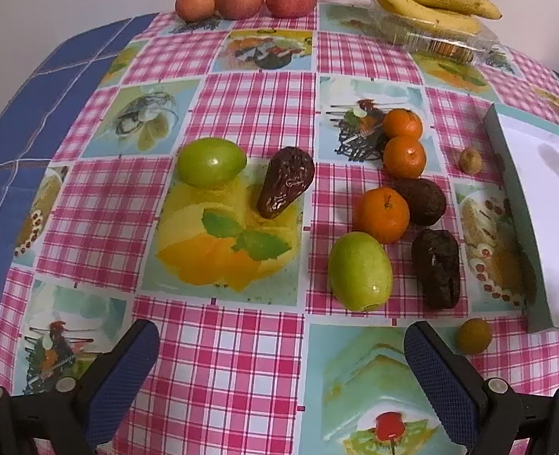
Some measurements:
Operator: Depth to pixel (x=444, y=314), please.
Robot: 18.3 cm
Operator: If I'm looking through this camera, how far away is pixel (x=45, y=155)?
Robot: 27.2 cm
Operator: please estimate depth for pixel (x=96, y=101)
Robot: 30.7 cm
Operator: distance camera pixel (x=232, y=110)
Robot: 27.7 cm
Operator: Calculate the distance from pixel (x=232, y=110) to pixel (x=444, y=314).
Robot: 26.1 cm
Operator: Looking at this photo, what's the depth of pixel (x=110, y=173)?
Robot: 24.9 cm
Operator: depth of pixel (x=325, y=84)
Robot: 28.8 cm
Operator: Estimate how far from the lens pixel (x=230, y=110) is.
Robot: 27.7 cm
